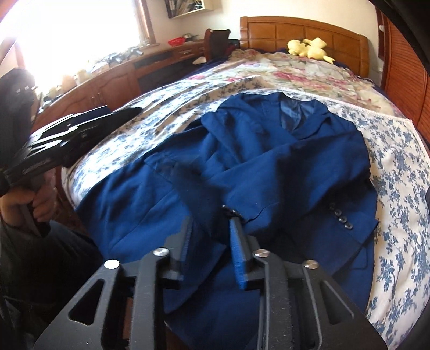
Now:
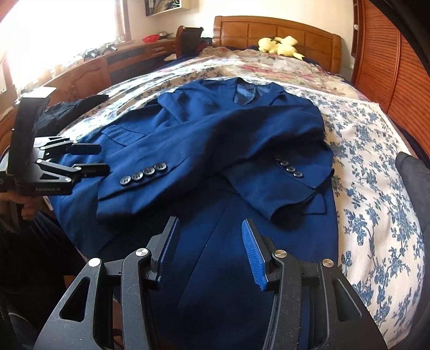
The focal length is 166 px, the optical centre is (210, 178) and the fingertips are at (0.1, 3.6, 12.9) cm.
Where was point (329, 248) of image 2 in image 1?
[363, 298]
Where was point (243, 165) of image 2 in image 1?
[306, 220]
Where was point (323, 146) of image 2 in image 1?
[368, 185]
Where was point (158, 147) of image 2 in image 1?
[228, 198]
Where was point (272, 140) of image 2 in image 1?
[331, 188]
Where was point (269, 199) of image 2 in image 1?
[327, 262]
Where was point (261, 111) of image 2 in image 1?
[316, 146]
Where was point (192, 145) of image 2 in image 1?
[265, 195]
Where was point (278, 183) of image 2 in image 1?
[333, 239]
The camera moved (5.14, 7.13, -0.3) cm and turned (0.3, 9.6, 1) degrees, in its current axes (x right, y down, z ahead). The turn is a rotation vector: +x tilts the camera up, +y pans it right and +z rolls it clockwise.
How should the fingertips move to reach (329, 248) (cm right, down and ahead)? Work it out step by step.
In image 1: (363, 298)
Lens distortion: too large to triangulate
Estimated depth ≈ 11.5 cm
Right of the camera ≈ 11.1 cm
Down from the camera ≈ 6.6 cm
From the fingertips = (right, down, depth) - fingertips = (11.1, 6.6, 11.5) - (0.1, 3.6, 12.9) = (11.0, 3.0, -1.4) cm
Between the fingers? no
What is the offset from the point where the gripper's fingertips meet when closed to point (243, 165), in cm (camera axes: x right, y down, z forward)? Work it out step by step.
In image 1: (306, 220)
Lens distortion: too large to triangulate
Estimated depth ≈ 21.1 cm
Right of the camera = (x - centre x) · depth / focal length = (243 - 210) · 21.1 / 166 = 4.2 cm
Down from the camera = (y - centre y) · depth / focal length = (165 - 178) · 21.1 / 166 = -1.7 cm
From the fingertips = (right, down, depth) - fingertips = (4.2, -1.7, 21.1) - (0.1, 3.6, 12.9) = (4.1, -5.3, 8.2) cm
Between the fingers? no
